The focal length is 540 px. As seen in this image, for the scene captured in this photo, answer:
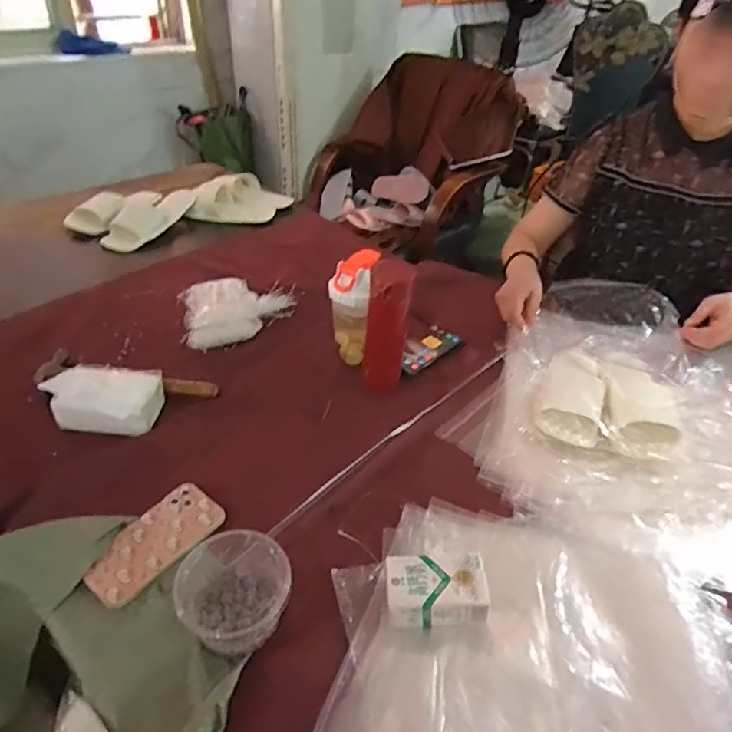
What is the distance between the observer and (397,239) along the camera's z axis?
176.2 centimetres

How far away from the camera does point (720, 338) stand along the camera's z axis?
2.979ft

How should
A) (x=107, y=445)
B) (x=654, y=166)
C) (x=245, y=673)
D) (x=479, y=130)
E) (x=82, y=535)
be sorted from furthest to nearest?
(x=479, y=130), (x=654, y=166), (x=107, y=445), (x=82, y=535), (x=245, y=673)

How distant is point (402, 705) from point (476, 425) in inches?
16.21

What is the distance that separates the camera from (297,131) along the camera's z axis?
189.0cm

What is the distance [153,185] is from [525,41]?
135.9 centimetres

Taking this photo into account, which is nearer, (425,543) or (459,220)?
(425,543)

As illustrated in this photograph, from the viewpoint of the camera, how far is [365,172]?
1.902 m

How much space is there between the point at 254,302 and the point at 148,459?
13.56 inches

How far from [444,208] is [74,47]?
1.469 metres

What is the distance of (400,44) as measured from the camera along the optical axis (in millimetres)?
2455

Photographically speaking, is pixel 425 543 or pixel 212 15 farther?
pixel 212 15

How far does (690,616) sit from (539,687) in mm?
176

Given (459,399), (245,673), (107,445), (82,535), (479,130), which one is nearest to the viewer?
(245,673)

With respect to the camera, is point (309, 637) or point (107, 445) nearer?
point (309, 637)

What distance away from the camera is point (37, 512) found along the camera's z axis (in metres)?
0.689

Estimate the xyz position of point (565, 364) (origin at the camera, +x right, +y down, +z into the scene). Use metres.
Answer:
(0.331, -0.003, 0.894)

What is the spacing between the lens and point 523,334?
96.5 cm

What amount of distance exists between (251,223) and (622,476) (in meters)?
1.043

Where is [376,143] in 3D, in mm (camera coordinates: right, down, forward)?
(36, -772, 1874)

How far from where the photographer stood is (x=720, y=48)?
2.677 feet

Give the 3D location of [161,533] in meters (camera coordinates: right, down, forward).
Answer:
(-0.245, 0.201, 0.645)

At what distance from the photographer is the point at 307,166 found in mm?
1990
